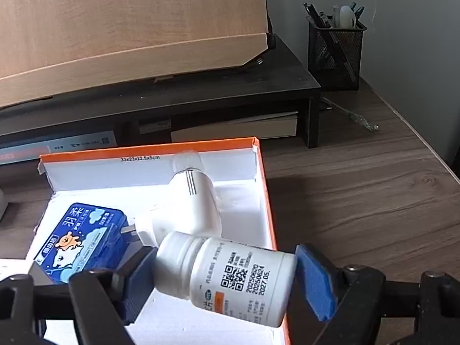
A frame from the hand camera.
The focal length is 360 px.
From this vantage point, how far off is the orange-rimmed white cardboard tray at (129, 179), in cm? 36.5 cm
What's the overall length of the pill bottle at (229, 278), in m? 0.049 m
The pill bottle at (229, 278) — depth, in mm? 121 mm
